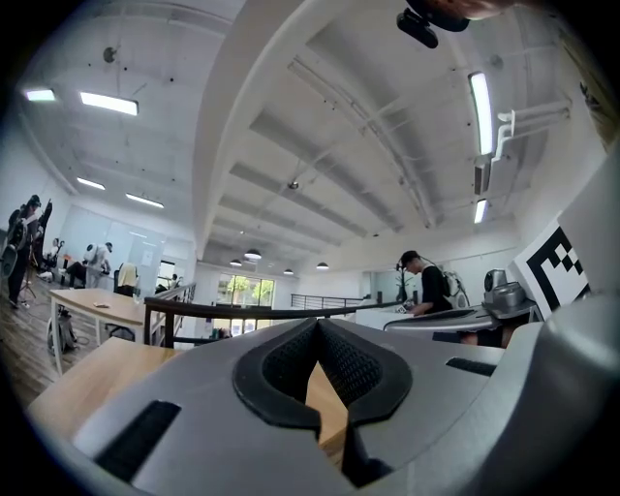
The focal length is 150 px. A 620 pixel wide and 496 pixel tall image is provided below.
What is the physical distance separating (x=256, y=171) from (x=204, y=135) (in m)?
2.530

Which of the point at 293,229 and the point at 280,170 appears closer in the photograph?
the point at 280,170

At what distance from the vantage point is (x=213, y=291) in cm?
540.2

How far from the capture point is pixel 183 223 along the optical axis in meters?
3.884

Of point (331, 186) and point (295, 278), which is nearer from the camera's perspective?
point (331, 186)

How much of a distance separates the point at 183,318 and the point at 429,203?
663.6 centimetres

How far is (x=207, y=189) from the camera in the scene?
138.0 cm

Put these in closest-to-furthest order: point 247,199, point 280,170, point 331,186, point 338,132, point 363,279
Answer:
point 338,132 → point 280,170 → point 331,186 → point 247,199 → point 363,279

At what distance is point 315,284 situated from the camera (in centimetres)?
667.8

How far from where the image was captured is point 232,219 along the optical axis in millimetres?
4806

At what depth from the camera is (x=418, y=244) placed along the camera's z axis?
4516 mm

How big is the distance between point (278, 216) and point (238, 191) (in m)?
1.633

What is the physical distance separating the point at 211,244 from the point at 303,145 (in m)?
5.818

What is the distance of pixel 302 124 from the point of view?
6.382 feet

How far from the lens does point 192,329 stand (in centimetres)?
237.6

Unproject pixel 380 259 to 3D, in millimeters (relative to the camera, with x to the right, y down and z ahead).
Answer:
(2535, 459, 5301)

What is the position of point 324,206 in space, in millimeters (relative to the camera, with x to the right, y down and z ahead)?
(315, -1224, 4345)

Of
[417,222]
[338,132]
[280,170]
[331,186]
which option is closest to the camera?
[338,132]

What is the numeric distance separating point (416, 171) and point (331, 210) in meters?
2.626

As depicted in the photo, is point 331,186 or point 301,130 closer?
point 301,130

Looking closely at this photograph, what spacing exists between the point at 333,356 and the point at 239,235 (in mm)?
6347

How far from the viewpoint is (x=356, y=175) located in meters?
2.976

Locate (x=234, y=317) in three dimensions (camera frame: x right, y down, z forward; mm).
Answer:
(-539, 482, 880)
